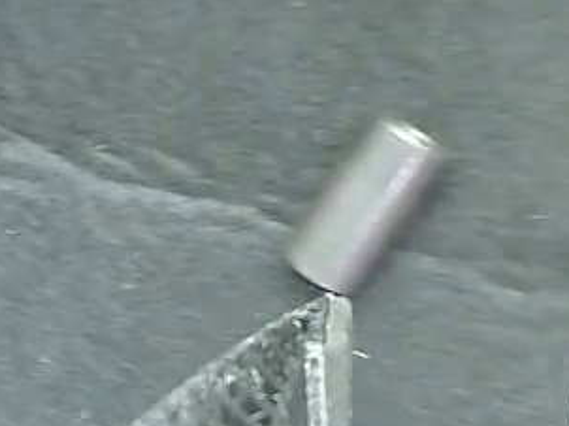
deeper of the spot at (428, 245) and the spot at (264, 374) ... the spot at (428, 245)
the dark grey sleeve at (366, 204) depth from viewpoint ... 0.195 metres
camera depth of the spot at (289, 17) ... 0.197 metres
the spot at (558, 138) depth value ... 0.180 metres
depth of the spot at (383, 61) ... 0.191 metres
the spot at (57, 183) observed depth ... 0.223 metres
